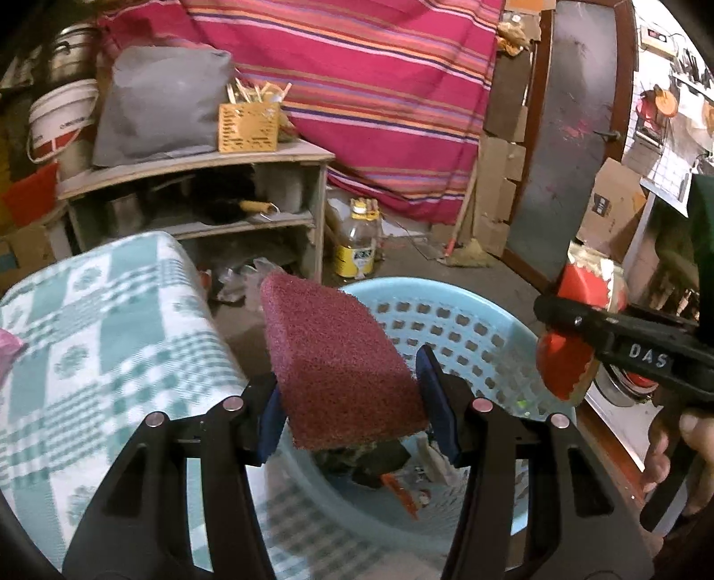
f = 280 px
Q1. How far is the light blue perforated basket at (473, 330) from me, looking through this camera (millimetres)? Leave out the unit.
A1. 284

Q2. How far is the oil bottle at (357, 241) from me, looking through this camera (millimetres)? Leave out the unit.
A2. 1049

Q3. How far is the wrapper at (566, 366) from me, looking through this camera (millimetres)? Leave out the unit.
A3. 135

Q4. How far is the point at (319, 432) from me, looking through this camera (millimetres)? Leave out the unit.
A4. 78

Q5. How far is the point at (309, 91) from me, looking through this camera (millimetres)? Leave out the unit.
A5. 803

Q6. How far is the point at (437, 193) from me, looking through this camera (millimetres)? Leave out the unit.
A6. 1356

